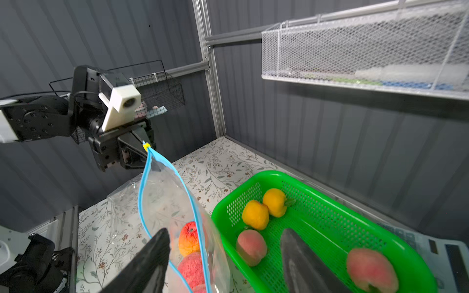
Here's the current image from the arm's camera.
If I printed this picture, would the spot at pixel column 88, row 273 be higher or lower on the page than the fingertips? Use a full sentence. The spot at pixel column 88, row 273 is lower in the picture.
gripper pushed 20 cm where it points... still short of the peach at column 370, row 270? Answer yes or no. no
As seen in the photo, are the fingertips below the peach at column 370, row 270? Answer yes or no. No.
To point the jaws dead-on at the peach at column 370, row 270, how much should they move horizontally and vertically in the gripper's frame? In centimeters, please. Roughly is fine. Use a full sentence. The gripper should go 27 cm to the right and 25 cm down.
